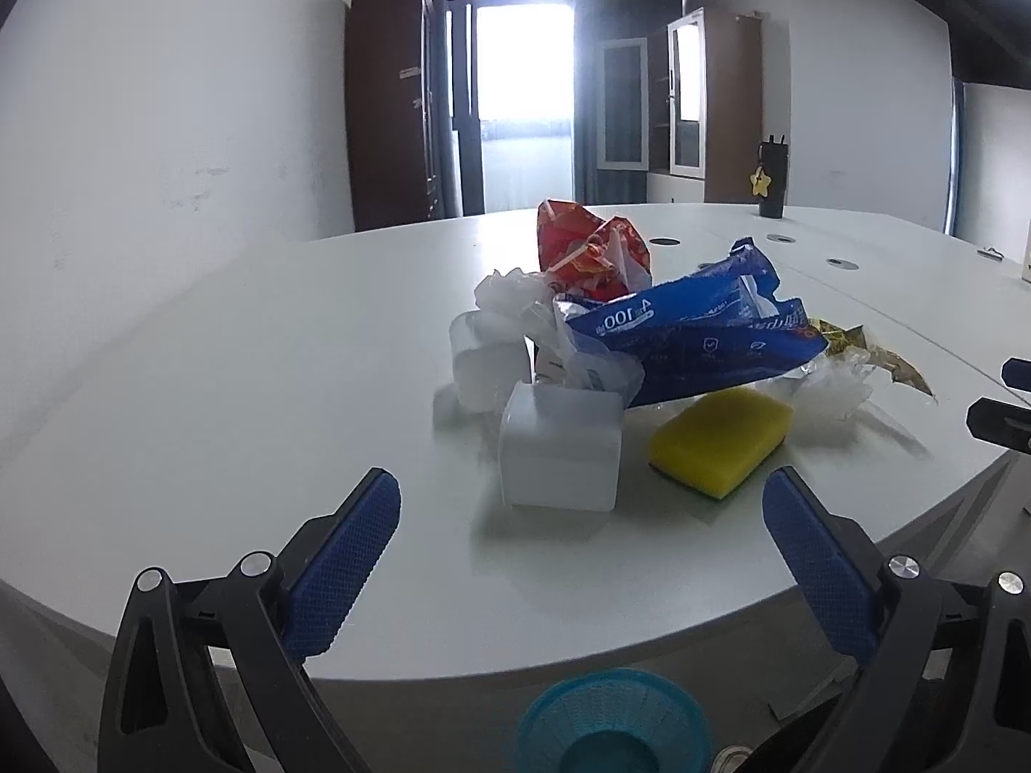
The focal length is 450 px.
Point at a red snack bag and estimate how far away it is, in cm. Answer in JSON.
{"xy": [597, 258], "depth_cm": 28.7}
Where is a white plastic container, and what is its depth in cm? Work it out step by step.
Location: (561, 439)
Edges: (499, 442), (619, 451)
Size in the image = sqrt((619 - 499)^2 + (451 - 442)^2) = 120 px
Real size ≈ 5.8 cm
Distance = focal length * real size / size in the image = 450 * 5.8 / 120 = 21.8 cm
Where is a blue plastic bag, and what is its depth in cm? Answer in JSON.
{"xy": [710, 331], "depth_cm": 23.4}
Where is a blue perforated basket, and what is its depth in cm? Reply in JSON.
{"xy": [613, 726], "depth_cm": 58.3}
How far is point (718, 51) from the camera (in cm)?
200.4
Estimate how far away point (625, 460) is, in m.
0.273
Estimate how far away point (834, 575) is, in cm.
7.0
